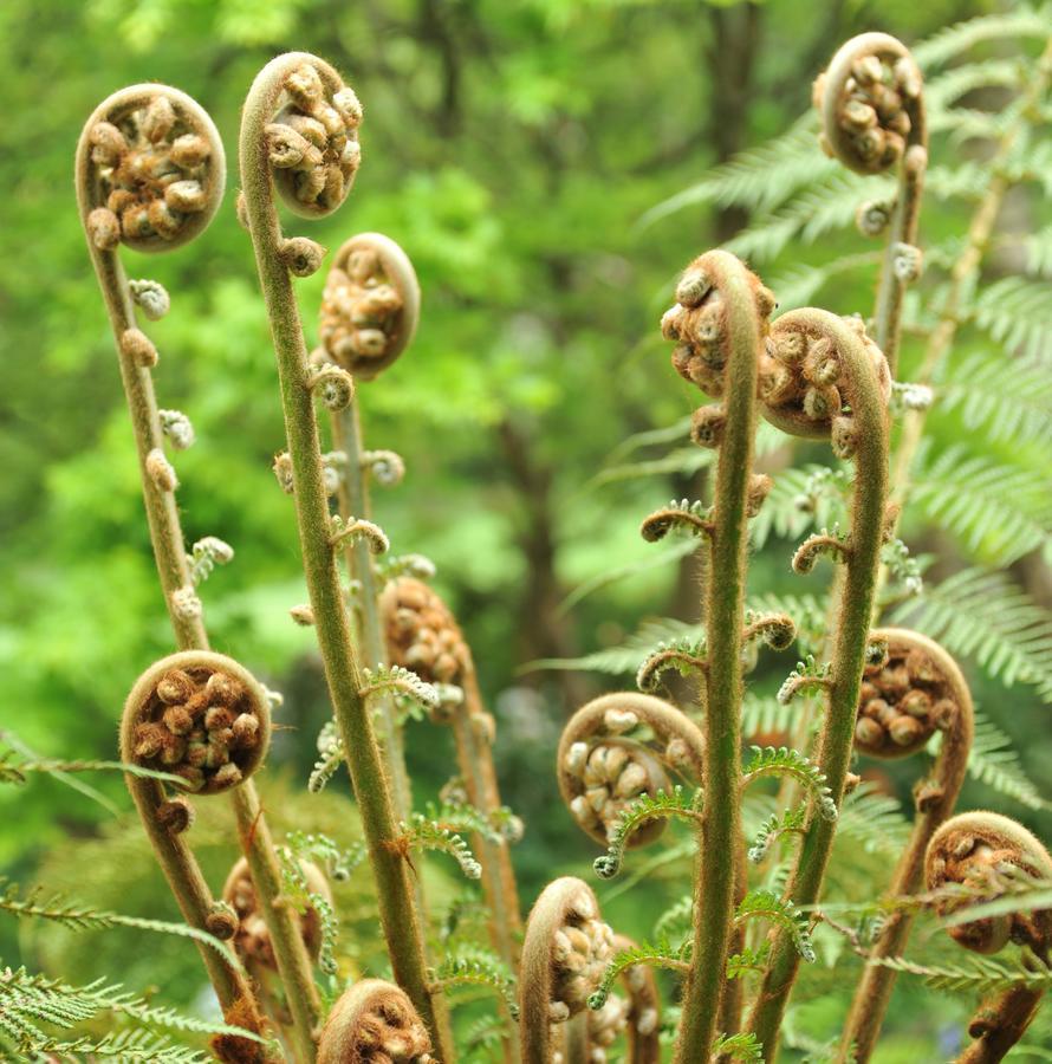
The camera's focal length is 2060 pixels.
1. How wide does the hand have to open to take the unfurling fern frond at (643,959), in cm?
0.8 cm.
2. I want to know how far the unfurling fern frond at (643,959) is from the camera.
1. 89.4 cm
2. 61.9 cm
2. 61.9 cm
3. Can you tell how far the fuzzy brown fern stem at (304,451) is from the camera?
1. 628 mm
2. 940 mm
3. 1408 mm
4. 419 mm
1. 628 mm
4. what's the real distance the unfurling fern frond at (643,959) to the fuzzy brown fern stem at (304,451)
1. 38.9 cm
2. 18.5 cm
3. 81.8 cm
2. 18.5 cm
